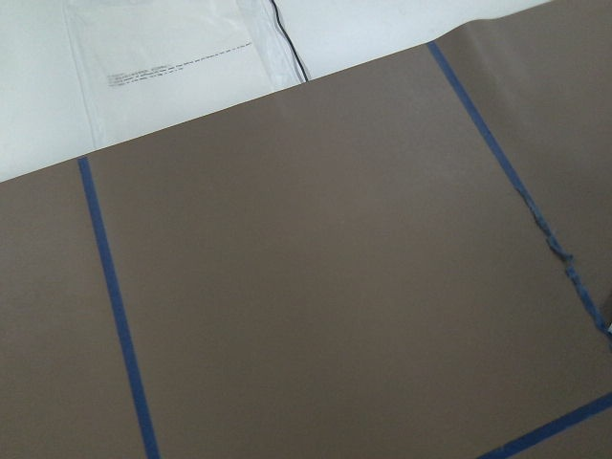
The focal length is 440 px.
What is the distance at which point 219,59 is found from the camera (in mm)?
619

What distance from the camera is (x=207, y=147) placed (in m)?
0.461

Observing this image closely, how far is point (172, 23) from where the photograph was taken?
0.641 meters

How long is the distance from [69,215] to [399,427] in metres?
0.363

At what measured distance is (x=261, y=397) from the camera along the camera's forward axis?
0.379 metres

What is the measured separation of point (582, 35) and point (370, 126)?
288 mm

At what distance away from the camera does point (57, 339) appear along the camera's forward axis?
39.3 centimetres

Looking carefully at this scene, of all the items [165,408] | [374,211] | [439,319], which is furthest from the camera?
[374,211]

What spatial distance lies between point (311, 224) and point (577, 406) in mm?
282

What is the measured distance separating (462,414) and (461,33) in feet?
1.355

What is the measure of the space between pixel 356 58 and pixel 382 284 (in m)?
0.357

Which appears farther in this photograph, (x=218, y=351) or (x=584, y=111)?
(x=584, y=111)

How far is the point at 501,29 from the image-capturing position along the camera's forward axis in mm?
522

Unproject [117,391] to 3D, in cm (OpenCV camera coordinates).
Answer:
(-16.1, 13.6, 37.9)

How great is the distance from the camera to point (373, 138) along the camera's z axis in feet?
1.537

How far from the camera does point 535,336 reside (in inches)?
15.77

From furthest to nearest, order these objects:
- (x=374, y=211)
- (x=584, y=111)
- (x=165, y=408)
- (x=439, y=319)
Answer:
(x=584, y=111) → (x=374, y=211) → (x=439, y=319) → (x=165, y=408)

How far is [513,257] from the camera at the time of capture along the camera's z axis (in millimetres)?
425

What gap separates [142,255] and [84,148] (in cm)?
22.9

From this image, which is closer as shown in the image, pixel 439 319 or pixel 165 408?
pixel 165 408

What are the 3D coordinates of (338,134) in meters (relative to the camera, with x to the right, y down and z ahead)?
(0.033, -0.103, 0.470)

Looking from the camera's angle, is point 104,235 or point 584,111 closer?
point 104,235

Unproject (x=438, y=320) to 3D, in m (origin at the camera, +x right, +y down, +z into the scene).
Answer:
(0.120, 0.081, 0.404)
